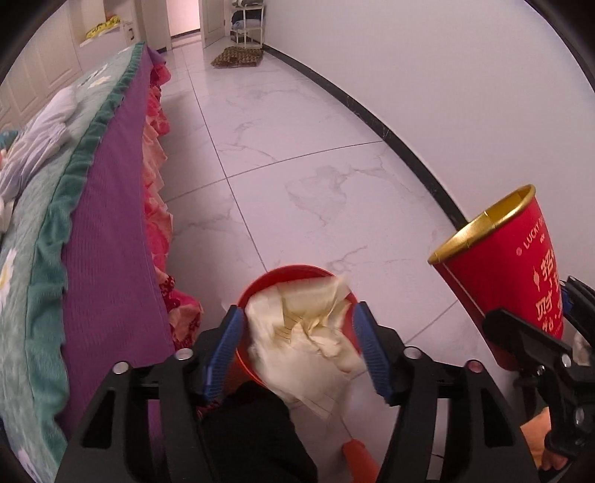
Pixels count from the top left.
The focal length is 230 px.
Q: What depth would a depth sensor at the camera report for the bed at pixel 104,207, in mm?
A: Roughly 216 millimetres.
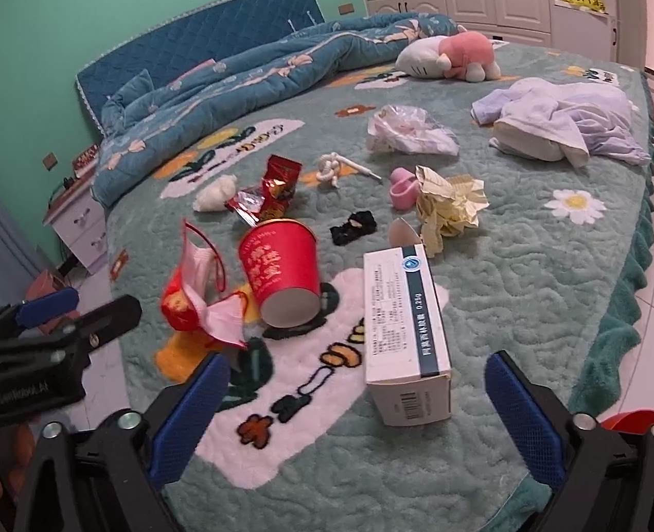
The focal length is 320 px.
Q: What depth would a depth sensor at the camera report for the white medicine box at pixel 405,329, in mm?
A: Roughly 163 millimetres.
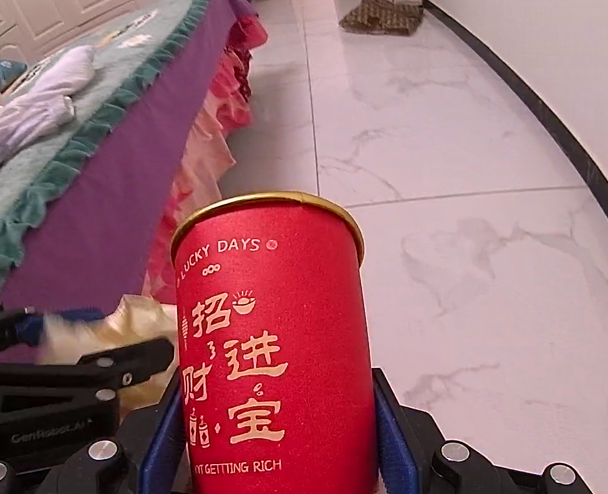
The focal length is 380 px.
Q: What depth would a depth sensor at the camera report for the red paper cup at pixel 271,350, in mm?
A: Roughly 87 millimetres.
